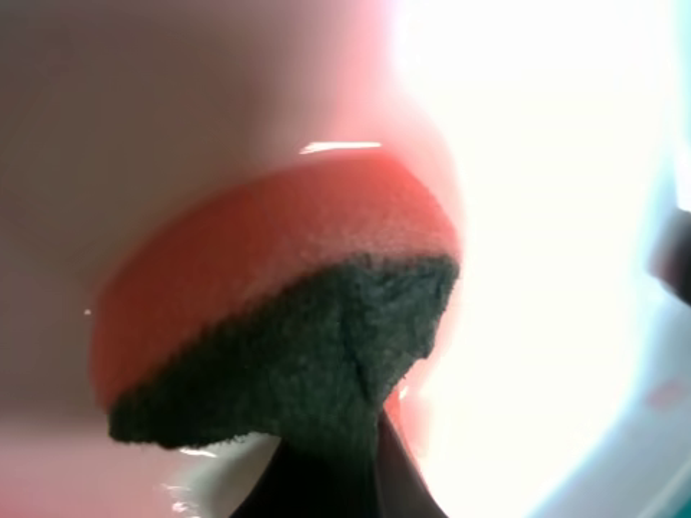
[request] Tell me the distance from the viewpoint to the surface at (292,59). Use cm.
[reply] About 6.6 cm from the camera.
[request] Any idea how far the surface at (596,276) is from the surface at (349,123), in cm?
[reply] About 6.7 cm apart.
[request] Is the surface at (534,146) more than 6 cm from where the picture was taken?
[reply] Yes
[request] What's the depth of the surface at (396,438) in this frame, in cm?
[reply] It's about 7.8 cm away.
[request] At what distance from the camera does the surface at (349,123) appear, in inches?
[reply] I'd say 2.8 in.
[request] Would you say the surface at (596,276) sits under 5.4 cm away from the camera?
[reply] No
